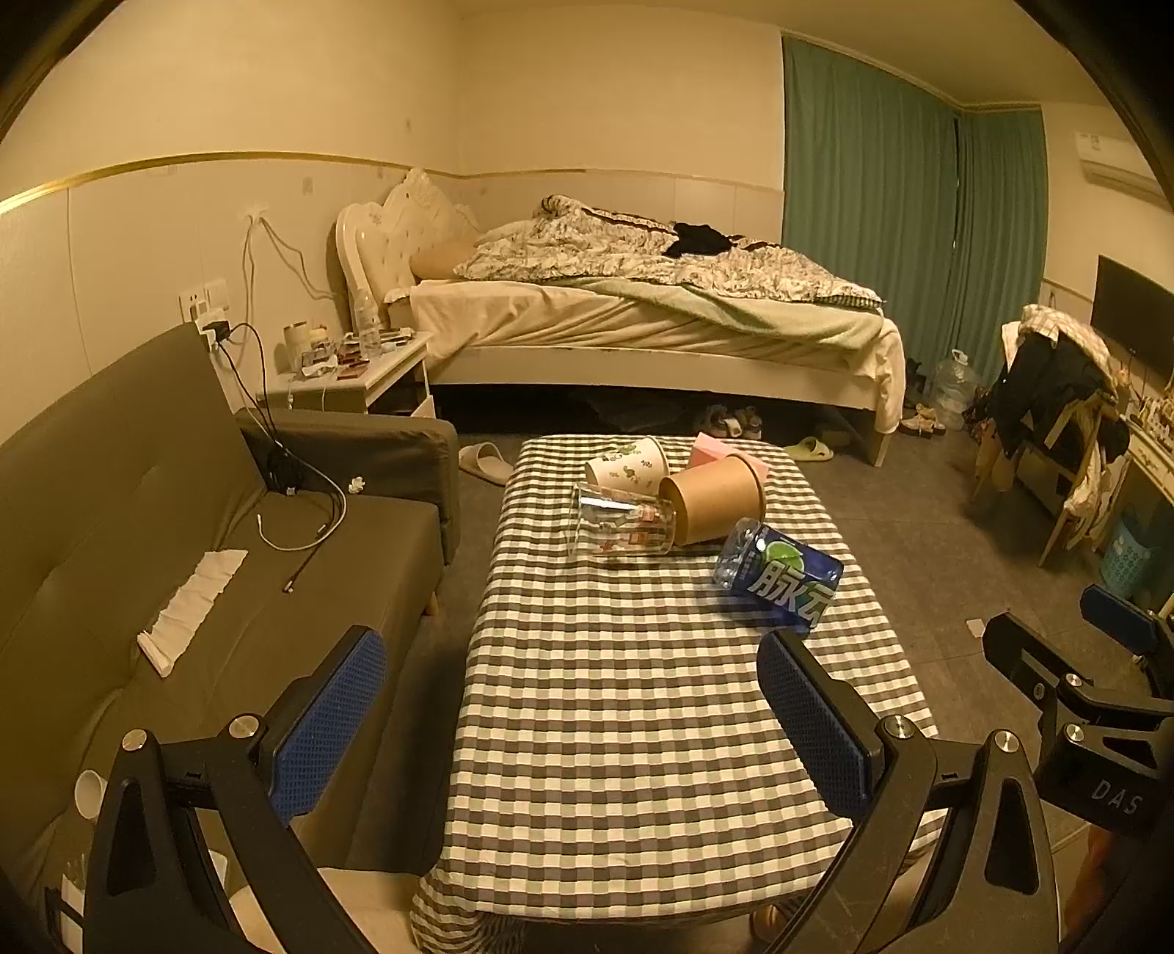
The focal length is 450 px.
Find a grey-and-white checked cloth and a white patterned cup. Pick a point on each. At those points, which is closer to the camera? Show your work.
Grey-and-white checked cloth: pixel (629, 776), depth ~ 26.8 cm
White patterned cup: pixel (637, 465), depth ~ 49.3 cm
Compare the depths: 26.8 < 49.3
Closer: grey-and-white checked cloth
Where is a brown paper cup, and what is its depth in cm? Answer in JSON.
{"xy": [723, 492], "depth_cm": 43.0}
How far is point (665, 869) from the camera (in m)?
0.210
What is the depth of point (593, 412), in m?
1.876
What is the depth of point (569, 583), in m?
0.422
